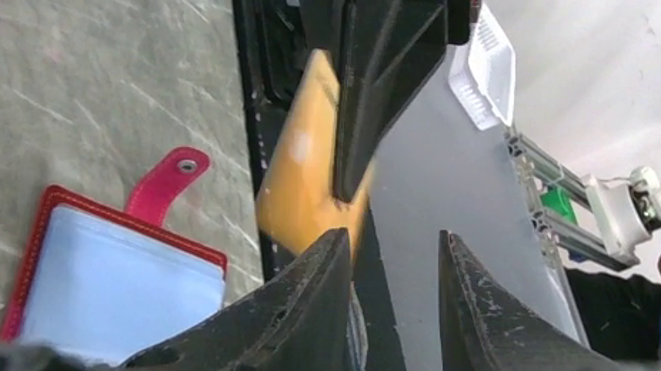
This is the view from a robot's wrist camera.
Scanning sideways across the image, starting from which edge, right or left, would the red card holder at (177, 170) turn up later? Right.
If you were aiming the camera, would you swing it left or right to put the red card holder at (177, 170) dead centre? Left.
